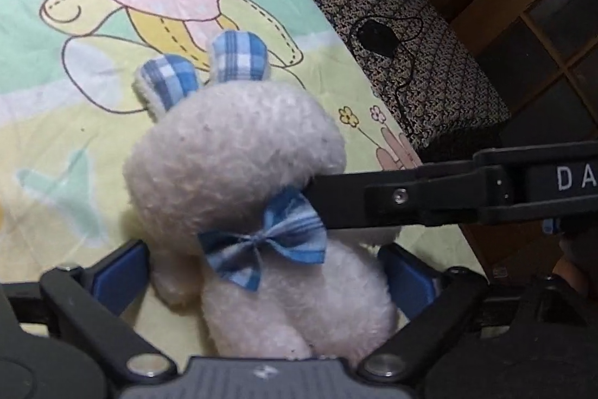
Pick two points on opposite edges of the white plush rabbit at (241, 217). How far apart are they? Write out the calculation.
True size: about 8.0 cm
Opposite edges: (151, 264), (345, 164)
Size in pixels = sqrt((345 - 151)^2 + (264 - 164)^2) = 218 px
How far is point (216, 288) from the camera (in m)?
0.13
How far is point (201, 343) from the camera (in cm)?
14.5
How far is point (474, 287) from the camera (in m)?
0.09
